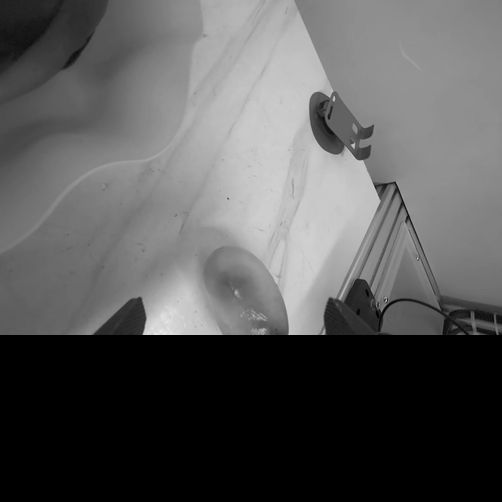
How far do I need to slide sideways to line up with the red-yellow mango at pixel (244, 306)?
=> The off-center distance of the red-yellow mango at pixel (244, 306) from the gripper centerline is 0.5 centimetres to the right.
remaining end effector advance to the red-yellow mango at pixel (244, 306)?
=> Ignoring sideways offset, the red-yellow mango at pixel (244, 306) is ahead of the fingertips along the tool axis by 2.9 centimetres.
